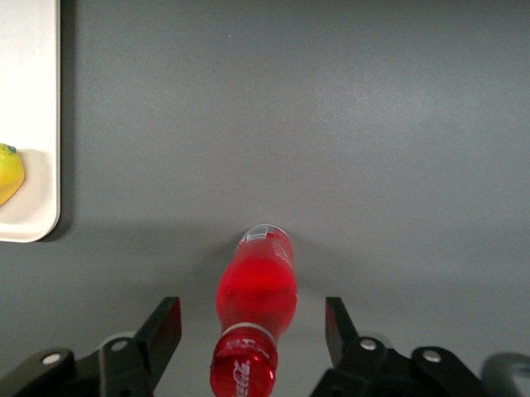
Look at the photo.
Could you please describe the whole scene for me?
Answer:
A red Coca-Cola bottle lies between two black gripper fingers at the bottom of the view, over a plain grey surface. At the left edge, part of a white tray or plate is visible, holding a yellow item with a bit of green on it.
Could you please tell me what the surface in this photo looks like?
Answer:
A plain, smooth grey surface.
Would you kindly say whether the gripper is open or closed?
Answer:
It is open.
From fingertips to the bottle seen at [252, 318], what's the distance? In inches, please. Just the number.
Answer:
0.2
